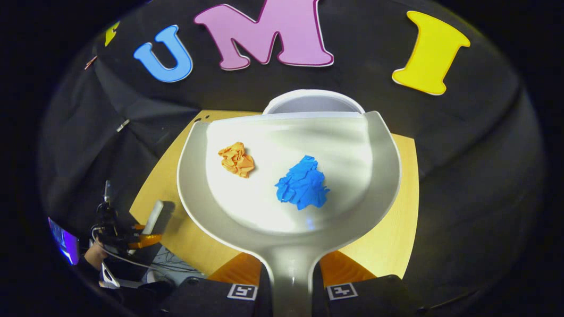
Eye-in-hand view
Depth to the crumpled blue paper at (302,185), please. 0.147 metres
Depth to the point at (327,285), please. 0.066 metres
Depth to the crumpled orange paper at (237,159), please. 0.163 metres
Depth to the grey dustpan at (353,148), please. 0.156 metres
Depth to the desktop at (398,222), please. 0.322 metres
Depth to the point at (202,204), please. 0.133 metres
